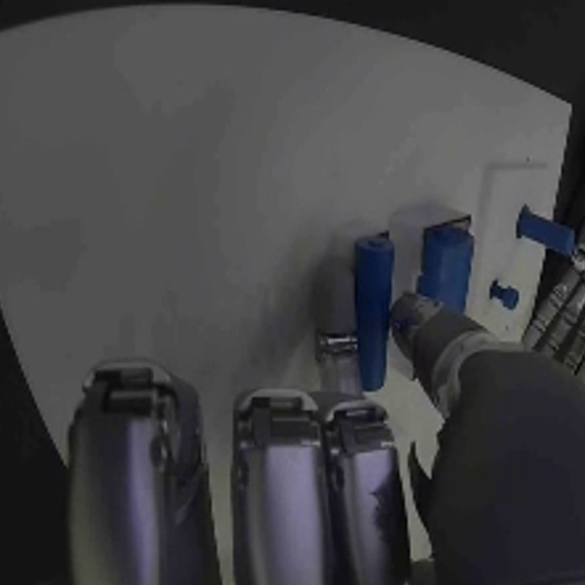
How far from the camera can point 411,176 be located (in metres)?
0.173

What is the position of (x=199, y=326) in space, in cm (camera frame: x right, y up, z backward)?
(-3.4, -0.9, -13.3)

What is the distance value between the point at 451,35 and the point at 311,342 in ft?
0.481

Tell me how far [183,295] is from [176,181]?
3.1 cm

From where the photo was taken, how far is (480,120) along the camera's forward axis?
7.59 inches

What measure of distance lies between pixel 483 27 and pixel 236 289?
0.594 feet

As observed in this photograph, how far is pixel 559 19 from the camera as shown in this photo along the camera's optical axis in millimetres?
217

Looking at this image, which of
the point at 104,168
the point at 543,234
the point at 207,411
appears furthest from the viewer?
the point at 543,234

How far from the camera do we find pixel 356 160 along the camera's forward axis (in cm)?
15.2

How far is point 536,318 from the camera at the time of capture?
326 mm

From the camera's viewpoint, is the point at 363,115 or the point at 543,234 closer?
the point at 363,115

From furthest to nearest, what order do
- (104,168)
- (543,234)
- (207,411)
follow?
(543,234)
(207,411)
(104,168)

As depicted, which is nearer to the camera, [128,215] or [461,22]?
[128,215]

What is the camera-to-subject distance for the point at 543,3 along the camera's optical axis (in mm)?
200

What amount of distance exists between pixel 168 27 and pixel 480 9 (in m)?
0.170

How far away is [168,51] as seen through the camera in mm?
100

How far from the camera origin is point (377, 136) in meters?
0.154

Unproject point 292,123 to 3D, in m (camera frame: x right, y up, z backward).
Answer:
(-0.002, 0.050, -0.131)

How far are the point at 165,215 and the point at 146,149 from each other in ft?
0.058

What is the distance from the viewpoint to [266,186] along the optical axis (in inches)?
5.23

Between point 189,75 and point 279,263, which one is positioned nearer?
point 189,75

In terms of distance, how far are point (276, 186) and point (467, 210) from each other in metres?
0.135

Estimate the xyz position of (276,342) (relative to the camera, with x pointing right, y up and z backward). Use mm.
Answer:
(-7, -17, -155)
